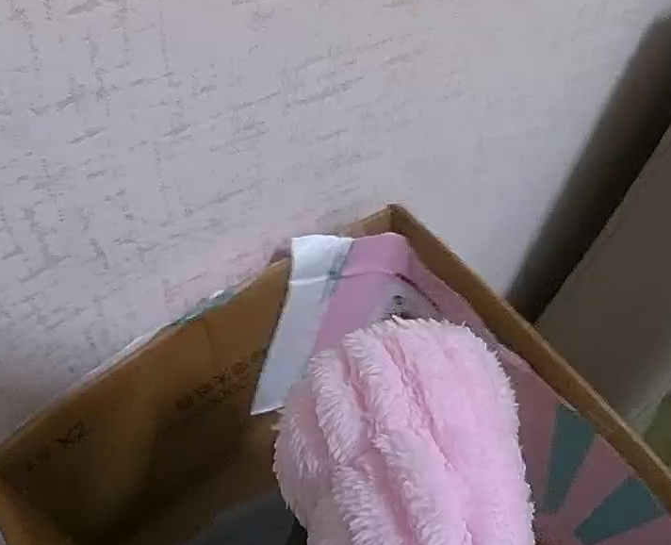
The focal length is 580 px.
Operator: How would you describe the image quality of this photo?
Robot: The image is somewhat soft and low in detail, with muted indoor light.
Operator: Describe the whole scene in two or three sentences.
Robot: A fluffy pink fabric item is held up over an open brown cardboard box. The box stands against a pale textured wall, and pieces of pink, white and teal material are visible along its sides.
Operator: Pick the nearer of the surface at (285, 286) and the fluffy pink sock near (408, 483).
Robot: The fluffy pink sock near (408, 483).
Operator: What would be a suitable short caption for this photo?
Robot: Fluffy pink fabric above a cardboard box
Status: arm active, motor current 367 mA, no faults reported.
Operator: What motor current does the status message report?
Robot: 367 mA
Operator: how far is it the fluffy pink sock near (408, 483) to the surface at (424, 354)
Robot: 25 millimeters.
